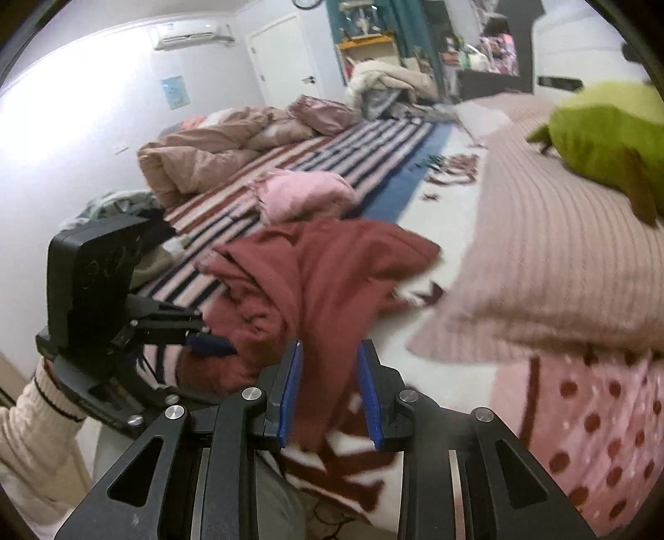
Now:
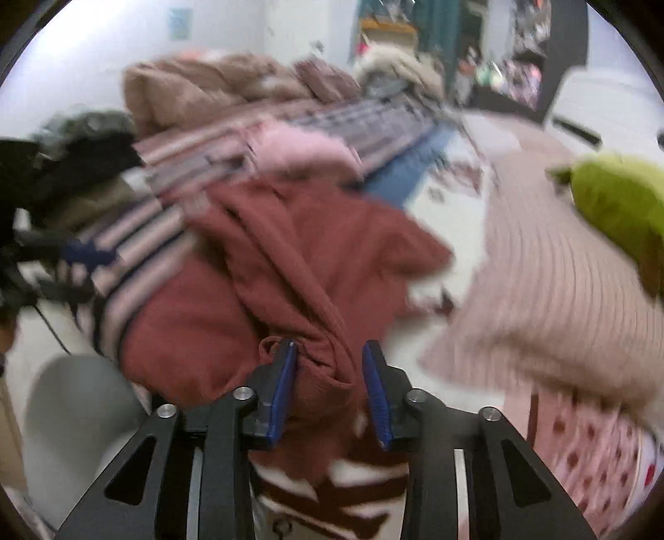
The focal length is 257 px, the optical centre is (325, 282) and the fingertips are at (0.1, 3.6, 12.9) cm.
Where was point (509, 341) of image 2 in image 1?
[492, 312]
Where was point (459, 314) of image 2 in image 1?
[446, 298]
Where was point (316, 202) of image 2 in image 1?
[317, 234]
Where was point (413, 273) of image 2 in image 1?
[402, 273]
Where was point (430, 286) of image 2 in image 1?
[419, 281]
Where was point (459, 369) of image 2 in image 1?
[444, 347]
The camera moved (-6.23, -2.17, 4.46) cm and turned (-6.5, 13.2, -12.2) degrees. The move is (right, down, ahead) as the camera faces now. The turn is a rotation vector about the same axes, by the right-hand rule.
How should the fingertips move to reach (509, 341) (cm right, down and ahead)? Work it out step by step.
Same point in image 1: (492, 312)
Lens distortion: too large to triangulate
Estimated depth ~ 16.3 cm
Right of the camera ~ 14.8 cm
Down from the camera ~ 4.8 cm
Offset = (right, down, depth) - fingertips = (14.8, 4.8, 16.3) - (0.1, 3.6, 12.9) = (14.7, 1.2, 3.4) cm
Between the fingers? no
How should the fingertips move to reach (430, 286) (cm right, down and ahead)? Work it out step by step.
Same point in image 1: (419, 281)
Lens distortion: small
Corrected for the turn = (419, 281) rotated by (6.5, -13.2, 12.2) degrees = (358, 265)
Parallax in x = 358 - 430 = -72 px
Pixels from centre = 358 - 325 = 33 px
Depth = (focal length * move right - pixels from centre * move ahead) / parallax = (257 * (-6.23) - 33 * 4.46) / (-72) = (-1601.11 - 147.18) / (-72) = -1748.29 / (-72) = 24.3 cm
Right of the camera ~ 10.5 cm
Down from the camera ~ 0.5 cm
Offset = (right, down, depth) - fingertips = (10.5, 0.5, 24.3) - (0.1, 3.6, 12.9) = (10.4, -3.1, 11.4) cm
Between the fingers? no
